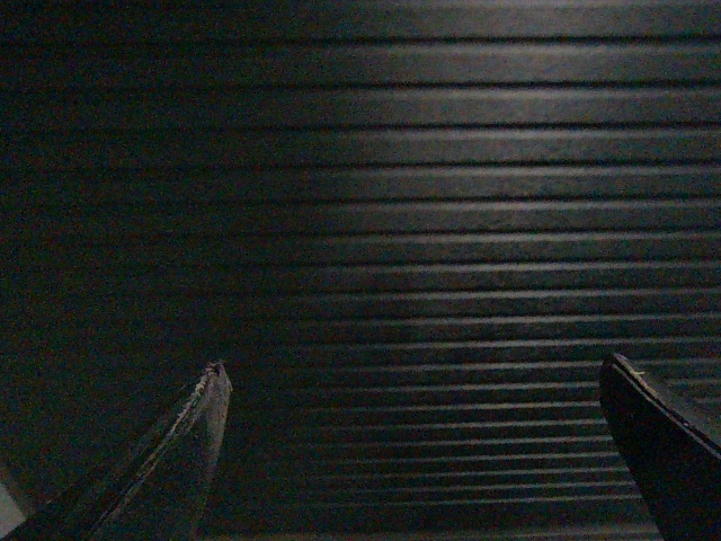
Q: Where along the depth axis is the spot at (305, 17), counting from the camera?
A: 23.0 centimetres or so.
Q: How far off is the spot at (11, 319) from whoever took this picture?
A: I'd say 31.1 centimetres.
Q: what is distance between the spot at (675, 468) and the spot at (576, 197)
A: The distance is about 23.7 centimetres.
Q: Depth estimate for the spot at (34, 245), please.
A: It's about 28.8 centimetres away.
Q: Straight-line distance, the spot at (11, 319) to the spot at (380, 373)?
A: It's about 26.1 centimetres.
